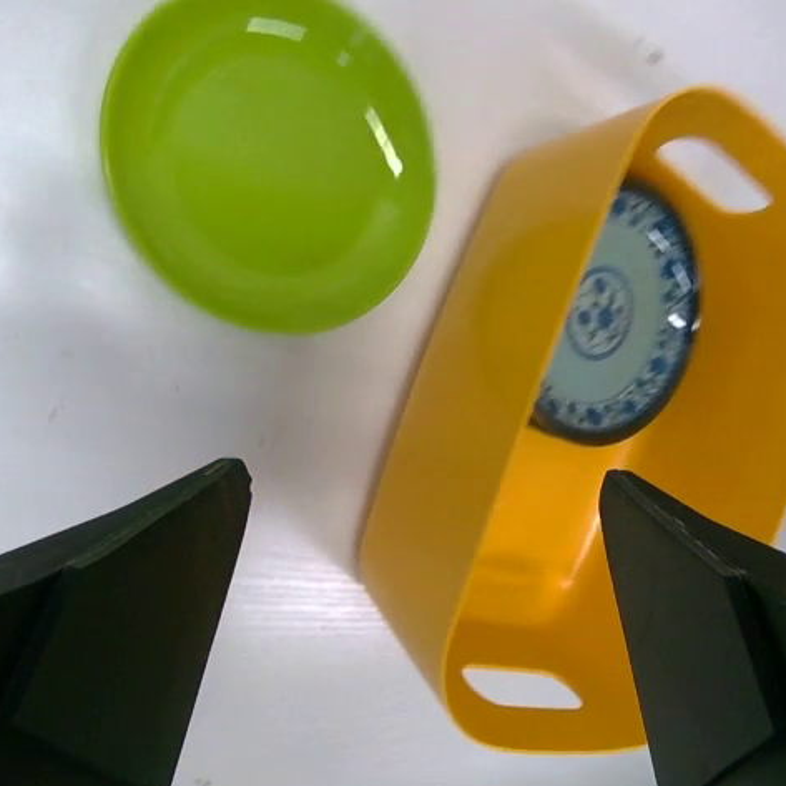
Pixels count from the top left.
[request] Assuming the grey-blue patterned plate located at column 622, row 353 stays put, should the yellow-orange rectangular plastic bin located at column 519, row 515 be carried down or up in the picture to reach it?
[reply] Up.
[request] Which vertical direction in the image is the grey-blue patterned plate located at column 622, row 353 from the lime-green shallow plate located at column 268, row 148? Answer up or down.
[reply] Down.
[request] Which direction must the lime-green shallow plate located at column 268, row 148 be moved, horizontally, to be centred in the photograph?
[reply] Right.
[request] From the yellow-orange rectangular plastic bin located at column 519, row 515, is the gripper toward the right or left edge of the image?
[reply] Left.
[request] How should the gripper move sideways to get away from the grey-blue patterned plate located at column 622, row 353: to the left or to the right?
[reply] Left.
